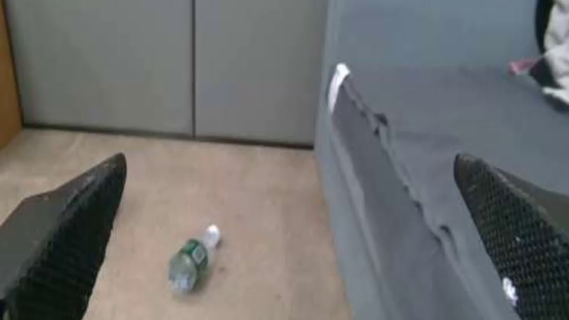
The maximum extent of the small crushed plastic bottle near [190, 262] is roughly 166 mm.
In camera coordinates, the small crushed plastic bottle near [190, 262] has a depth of 726 mm.
